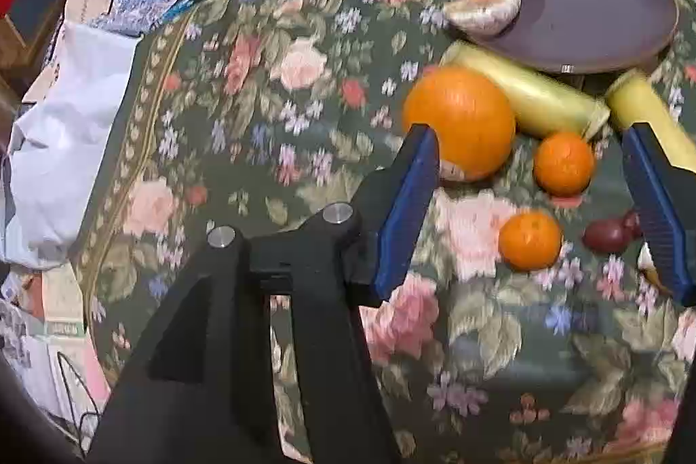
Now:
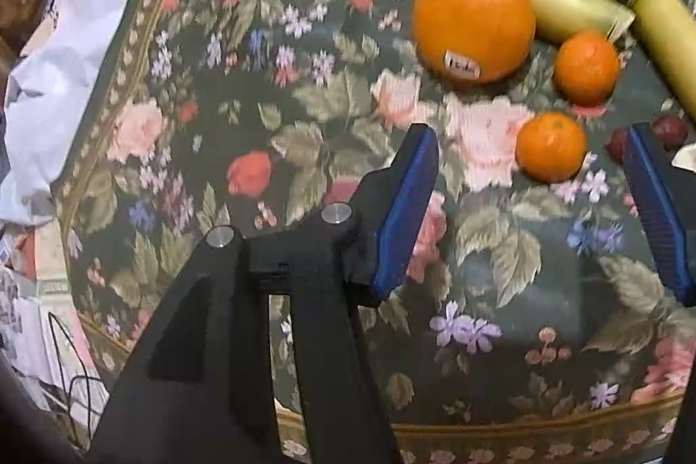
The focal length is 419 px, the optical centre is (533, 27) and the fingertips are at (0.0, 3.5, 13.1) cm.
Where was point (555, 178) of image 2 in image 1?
[535, 266]
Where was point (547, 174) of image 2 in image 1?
[527, 262]
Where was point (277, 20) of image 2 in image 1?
[276, 115]
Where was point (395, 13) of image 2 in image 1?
[386, 109]
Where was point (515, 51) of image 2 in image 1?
[497, 154]
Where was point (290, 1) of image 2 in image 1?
[288, 96]
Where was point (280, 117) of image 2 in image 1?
[286, 213]
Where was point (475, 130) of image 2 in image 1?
[462, 224]
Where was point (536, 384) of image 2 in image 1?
[519, 439]
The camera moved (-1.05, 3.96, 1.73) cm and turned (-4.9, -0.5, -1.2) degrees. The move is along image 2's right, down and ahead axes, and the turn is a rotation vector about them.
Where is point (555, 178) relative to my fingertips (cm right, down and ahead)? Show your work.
Match in image 1: (535, 266)
Lens distortion: too large to triangulate
Depth by eye ≈ 18.8 cm
Right of the camera ≈ 1.1 cm
Down from the camera ≈ 7.1 cm
From the fingertips = (right, down, depth) − fingertips = (1.1, 7.1, 18.8) − (0.0, 3.5, 13.1) = (1.1, 3.6, 5.7) cm
Between the fingers? no
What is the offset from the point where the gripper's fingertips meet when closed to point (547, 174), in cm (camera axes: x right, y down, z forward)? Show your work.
Match in image 1: (527, 262)
Lens distortion: too large to triangulate
Depth by eye ≈ 18.5 cm
Right of the camera ≈ 0.7 cm
Down from the camera ≈ 6.8 cm
From the fingertips = (right, down, depth) − fingertips = (0.7, 6.8, 18.5) − (0.0, 3.5, 13.1) = (0.7, 3.3, 5.4) cm
Between the fingers? no
